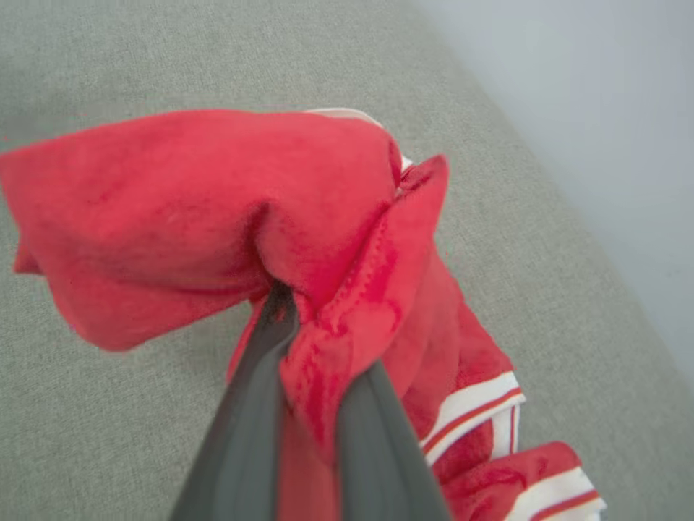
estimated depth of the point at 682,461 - 25.1 centimeters
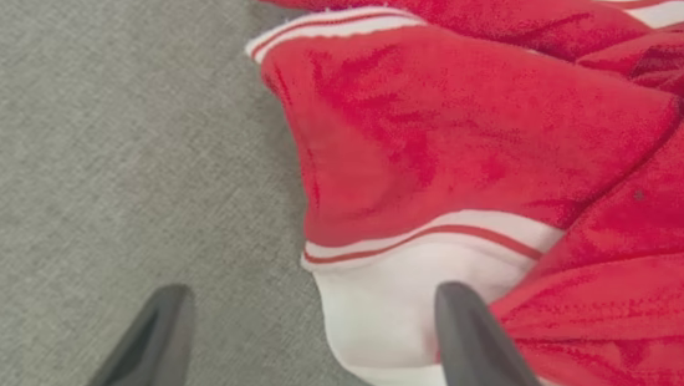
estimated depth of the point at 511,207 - 18.0 centimeters
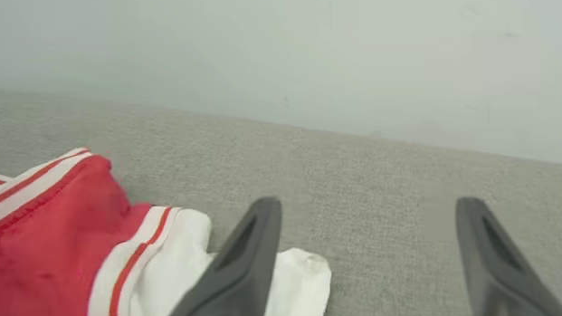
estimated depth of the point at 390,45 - 54.4 centimeters
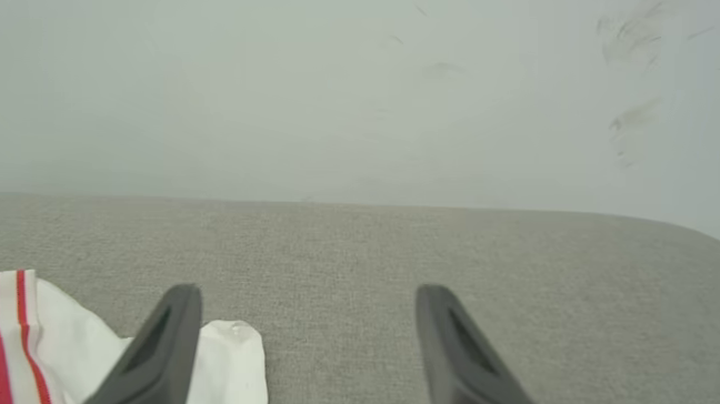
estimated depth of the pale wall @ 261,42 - 57.0 centimeters
